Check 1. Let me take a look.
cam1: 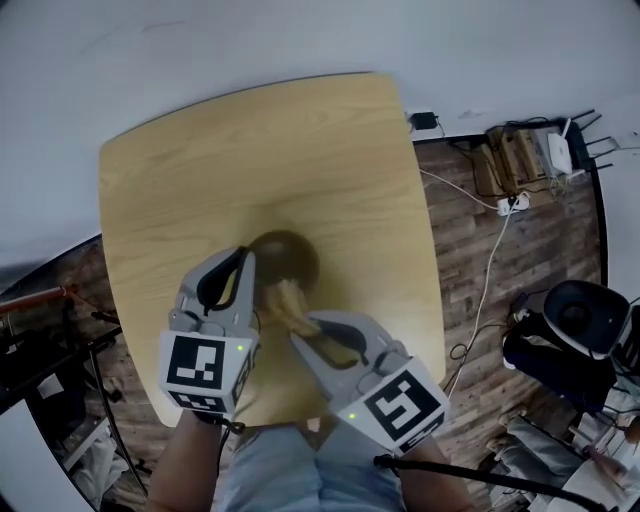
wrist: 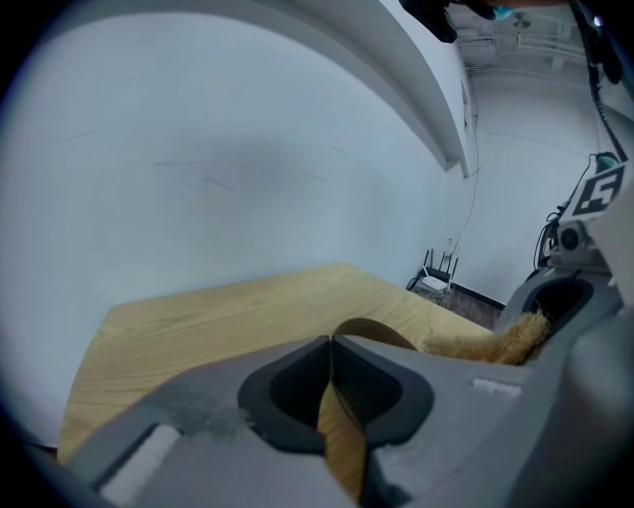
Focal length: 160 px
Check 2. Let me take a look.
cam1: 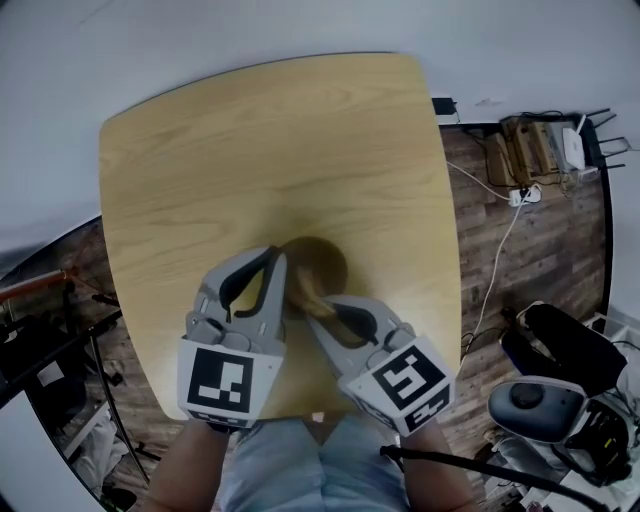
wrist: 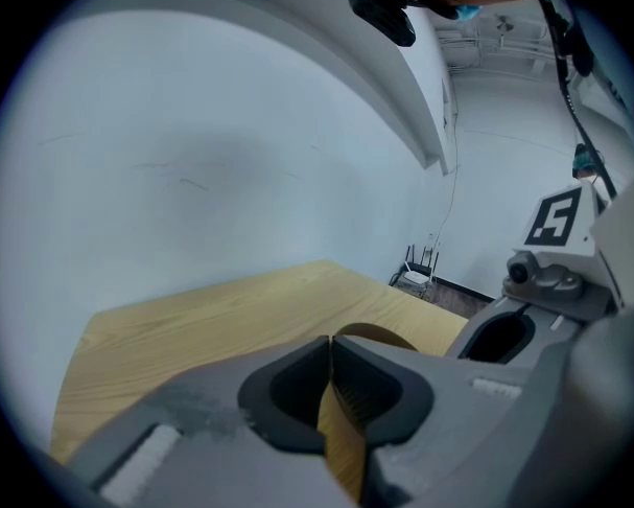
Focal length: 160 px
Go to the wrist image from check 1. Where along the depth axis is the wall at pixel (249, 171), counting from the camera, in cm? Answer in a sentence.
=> Measured from the camera, the wall at pixel (249, 171) is 26.7 centimeters away.
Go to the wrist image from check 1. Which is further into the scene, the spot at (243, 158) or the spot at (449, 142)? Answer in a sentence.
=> Comparing how far the spot at (243, 158) and the spot at (449, 142) are from the camera, the farther is the spot at (449, 142).
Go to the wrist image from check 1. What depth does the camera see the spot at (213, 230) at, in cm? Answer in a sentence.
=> The spot at (213, 230) appears at a camera distance of 26.1 centimeters.
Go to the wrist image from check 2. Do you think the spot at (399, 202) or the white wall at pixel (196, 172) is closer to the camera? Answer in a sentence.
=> Of the two, the spot at (399, 202) and the white wall at pixel (196, 172), the one nearest the camera is the white wall at pixel (196, 172).
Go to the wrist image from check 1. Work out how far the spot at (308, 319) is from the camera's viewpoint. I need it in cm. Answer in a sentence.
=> The spot at (308, 319) has a depth from the camera of 23.6 centimeters.
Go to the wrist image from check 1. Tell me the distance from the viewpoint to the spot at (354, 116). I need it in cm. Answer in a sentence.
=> The spot at (354, 116) has a depth from the camera of 35.6 centimeters.
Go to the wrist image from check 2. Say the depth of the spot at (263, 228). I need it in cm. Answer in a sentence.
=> The depth of the spot at (263, 228) is 34.4 centimeters.
